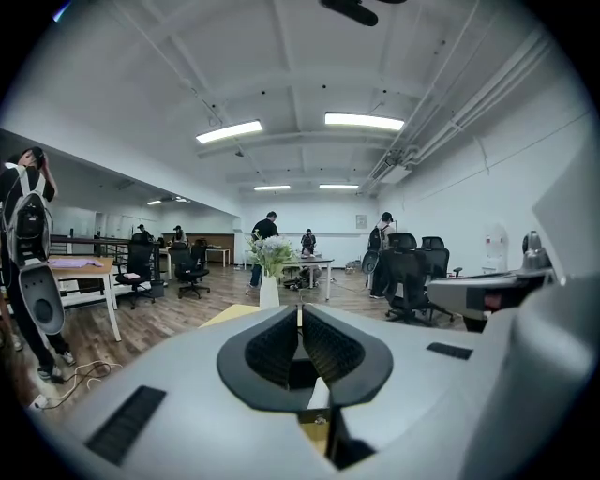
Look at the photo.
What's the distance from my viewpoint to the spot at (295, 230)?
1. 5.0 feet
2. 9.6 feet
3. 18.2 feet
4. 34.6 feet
3
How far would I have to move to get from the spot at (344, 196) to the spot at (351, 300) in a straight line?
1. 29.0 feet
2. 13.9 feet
2
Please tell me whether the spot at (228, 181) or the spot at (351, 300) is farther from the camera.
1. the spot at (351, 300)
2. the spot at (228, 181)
2
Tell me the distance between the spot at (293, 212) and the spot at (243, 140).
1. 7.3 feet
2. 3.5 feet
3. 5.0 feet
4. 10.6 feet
4
